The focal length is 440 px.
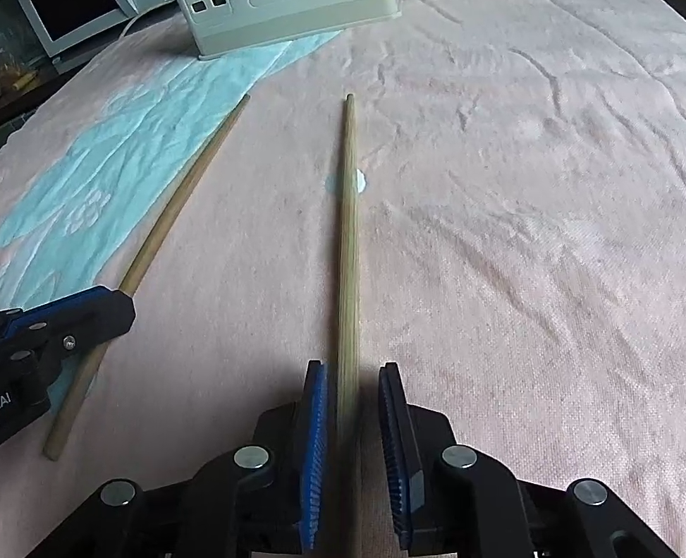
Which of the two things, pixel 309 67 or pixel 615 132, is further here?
pixel 309 67

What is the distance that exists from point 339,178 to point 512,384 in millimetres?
119

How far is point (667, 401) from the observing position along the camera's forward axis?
9.9 cm

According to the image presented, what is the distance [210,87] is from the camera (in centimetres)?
30.4

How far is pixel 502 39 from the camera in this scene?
0.811 feet

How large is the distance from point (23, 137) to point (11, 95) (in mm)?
663

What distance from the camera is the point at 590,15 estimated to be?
0.834 feet

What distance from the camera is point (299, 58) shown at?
29.6cm

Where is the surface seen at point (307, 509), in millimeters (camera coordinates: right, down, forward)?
(-6, 41, 69)

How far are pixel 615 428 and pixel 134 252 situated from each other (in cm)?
21.6

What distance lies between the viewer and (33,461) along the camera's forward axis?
13.9cm

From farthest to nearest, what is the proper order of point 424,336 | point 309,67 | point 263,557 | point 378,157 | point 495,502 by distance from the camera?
point 309,67 > point 378,157 > point 424,336 > point 263,557 > point 495,502

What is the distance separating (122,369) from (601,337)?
0.176m

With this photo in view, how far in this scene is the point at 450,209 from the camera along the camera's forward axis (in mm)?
165

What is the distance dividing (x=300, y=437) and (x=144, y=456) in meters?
0.081

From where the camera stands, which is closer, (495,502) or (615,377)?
(495,502)

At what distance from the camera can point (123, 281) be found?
18.9 cm

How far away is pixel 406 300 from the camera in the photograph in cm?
14.6

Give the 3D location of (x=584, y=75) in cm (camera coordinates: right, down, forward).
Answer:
(13.9, -11.6, 20.3)

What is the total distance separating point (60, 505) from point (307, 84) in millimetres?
268

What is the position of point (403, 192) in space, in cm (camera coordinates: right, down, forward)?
(2.5, -3.6, 17.7)

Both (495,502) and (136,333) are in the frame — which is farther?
(136,333)

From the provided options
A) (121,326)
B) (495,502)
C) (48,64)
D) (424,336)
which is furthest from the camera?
(48,64)
